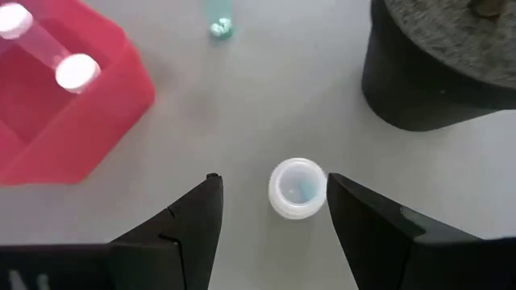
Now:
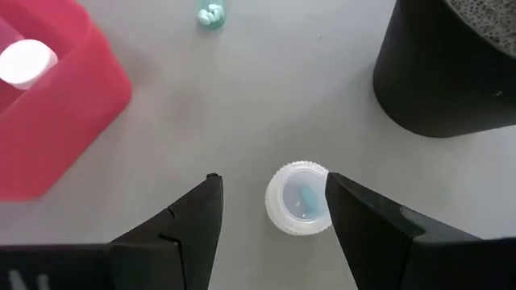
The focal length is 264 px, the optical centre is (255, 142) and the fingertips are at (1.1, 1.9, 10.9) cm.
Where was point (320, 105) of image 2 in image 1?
[314, 103]
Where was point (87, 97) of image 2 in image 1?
[120, 100]
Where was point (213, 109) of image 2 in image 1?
[222, 109]
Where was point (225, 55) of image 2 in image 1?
[233, 62]
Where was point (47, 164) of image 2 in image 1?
[86, 155]
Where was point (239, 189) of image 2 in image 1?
[244, 183]
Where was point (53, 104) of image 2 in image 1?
[95, 105]
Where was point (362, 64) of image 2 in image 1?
[351, 65]
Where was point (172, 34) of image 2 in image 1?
[188, 44]
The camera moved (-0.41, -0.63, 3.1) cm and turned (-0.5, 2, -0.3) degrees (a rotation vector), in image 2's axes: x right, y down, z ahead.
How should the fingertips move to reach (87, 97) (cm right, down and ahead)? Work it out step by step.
Match in image 1: (120, 100)
Lens distortion: small
With the camera's turn undone = (120, 100) rotated by (0.5, -2, 0.3) degrees = (108, 96)
Parallax in x = 108 - 87 = 21 px
Pixels from centre = 108 - 255 = -147 px
Depth = (focal length * move right - pixels from centre * move ahead) / parallax = (264 * (-0.41) - (-147) * 3.1) / 21 = (-108.24 - (-455.7)) / 21 = 347.46 / 21 = 16.5 cm
Right of the camera: about -10.6 cm
Down from the camera: about -2.9 cm
From the fingertips = (right, down, depth) - fingertips = (-10.6, -2.9, 16.5) - (1.1, 1.9, 10.9) = (-11.7, -4.8, 5.6) cm
Between the fingers? no
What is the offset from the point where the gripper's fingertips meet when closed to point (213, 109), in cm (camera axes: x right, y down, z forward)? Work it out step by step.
Match in image 1: (222, 109)
Lens distortion: small
With the camera's turn undone = (222, 109) rotated by (0.5, -2, 0.3) degrees = (213, 106)
Parallax in y = 106 - 109 = -3 px, too small to triangulate
Estimated depth: about 19.0 cm
Right of the camera = (x - centre x) * depth / focal length = (213 - 255) * 19.0 / 264 = -3.0 cm
Down from the camera = (y - centre y) * depth / focal length = (109 - 142) * 19.0 / 264 = -2.4 cm
From the fingertips = (right, down, depth) - fingertips = (-3.0, -2.4, 19.0) - (1.1, 1.9, 10.9) = (-4.1, -4.3, 8.1) cm
Between the fingers? no
